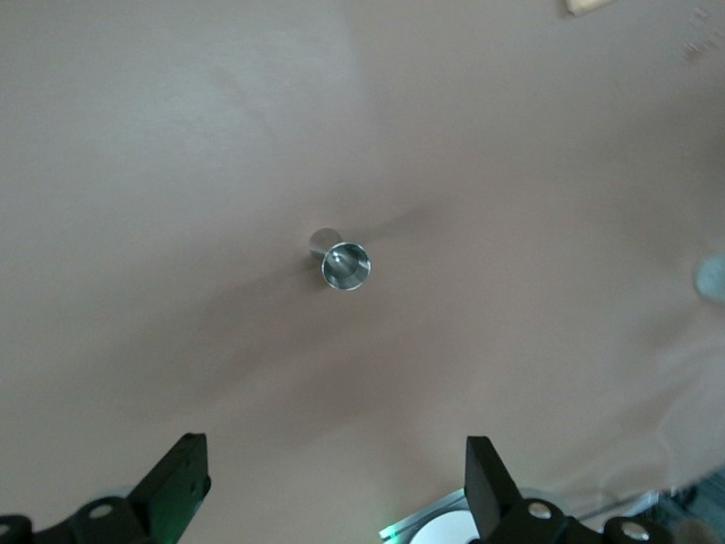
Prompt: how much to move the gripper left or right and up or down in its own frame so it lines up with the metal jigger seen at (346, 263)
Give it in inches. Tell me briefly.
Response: Move 0.4 inches to the left and 2.0 inches up.

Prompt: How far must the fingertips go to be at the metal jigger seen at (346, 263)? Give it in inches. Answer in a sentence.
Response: The gap from the gripper tips to the metal jigger seen at (346, 263) is around 11.3 inches.

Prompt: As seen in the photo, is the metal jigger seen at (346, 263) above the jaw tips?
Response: Yes.

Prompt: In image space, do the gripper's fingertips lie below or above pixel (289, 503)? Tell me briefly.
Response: In the image, the gripper's fingertips are above pixel (289, 503).

